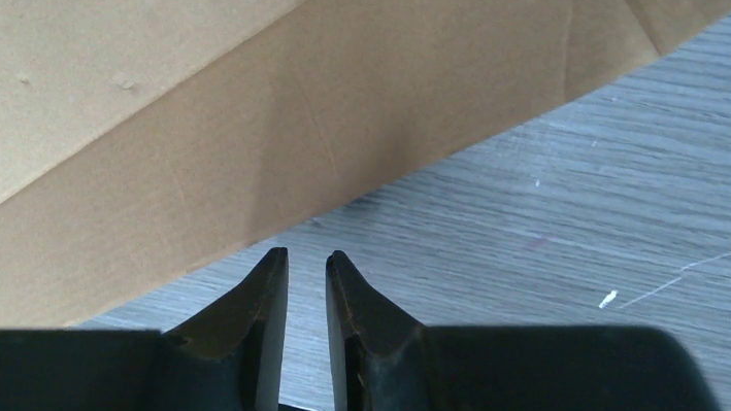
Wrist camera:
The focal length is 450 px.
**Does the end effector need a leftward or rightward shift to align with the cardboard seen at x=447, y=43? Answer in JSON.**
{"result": "right"}

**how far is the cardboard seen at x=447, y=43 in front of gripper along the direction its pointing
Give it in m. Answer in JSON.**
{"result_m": 0.022}

